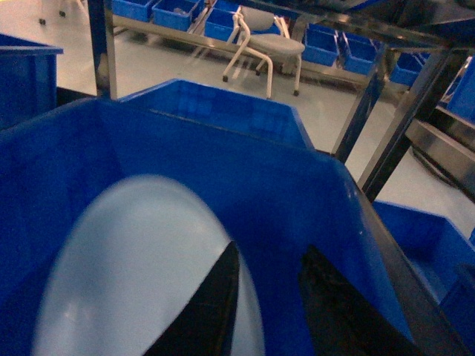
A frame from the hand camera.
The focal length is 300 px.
### Is the tray at pixel (142, 268) positioned to the left or right of the gripper in this frame?
left

### How far ahead along the tool axis is the tray at pixel (142, 268) from the TCP?
6.3 centimetres

### What vertical correction in the tool frame aligns the tool tip with the tray at pixel (142, 268)?
down 7.4 centimetres

